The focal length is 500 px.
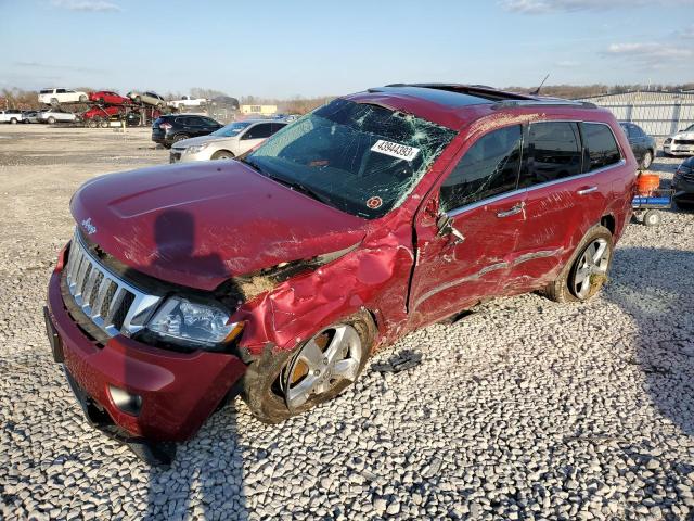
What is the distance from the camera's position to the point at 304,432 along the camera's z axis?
9.36 ft

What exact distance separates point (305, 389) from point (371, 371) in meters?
0.75

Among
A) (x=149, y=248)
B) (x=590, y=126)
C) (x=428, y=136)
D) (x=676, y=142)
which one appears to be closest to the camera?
(x=149, y=248)

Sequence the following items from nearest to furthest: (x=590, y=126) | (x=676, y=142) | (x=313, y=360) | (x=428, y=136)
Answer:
(x=313, y=360), (x=428, y=136), (x=590, y=126), (x=676, y=142)

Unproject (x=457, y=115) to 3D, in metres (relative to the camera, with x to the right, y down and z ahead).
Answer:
(0.76, -1.01, 3.47)

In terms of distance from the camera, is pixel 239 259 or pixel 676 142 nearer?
pixel 239 259

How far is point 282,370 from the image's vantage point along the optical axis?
2.68m

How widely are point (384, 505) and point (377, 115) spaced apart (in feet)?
8.58

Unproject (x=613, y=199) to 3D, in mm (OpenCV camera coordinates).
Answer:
(2508, -577, 4711)

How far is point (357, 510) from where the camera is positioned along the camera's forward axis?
2342 mm

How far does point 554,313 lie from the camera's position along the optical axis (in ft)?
15.4

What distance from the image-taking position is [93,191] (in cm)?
298

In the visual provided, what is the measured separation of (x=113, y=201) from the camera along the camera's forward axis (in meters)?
2.79

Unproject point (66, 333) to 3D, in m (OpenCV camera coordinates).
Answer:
(-1.45, 0.38, 2.59)

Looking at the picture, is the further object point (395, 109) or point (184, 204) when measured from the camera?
point (395, 109)

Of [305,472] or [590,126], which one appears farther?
[590,126]

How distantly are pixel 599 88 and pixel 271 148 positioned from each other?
271ft

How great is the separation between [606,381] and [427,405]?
1408 mm

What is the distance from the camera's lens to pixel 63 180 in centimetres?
1191

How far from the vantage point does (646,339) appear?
4211 mm

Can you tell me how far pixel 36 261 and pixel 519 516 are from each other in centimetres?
555

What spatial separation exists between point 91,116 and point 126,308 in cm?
3920

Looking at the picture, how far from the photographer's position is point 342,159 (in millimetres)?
3484
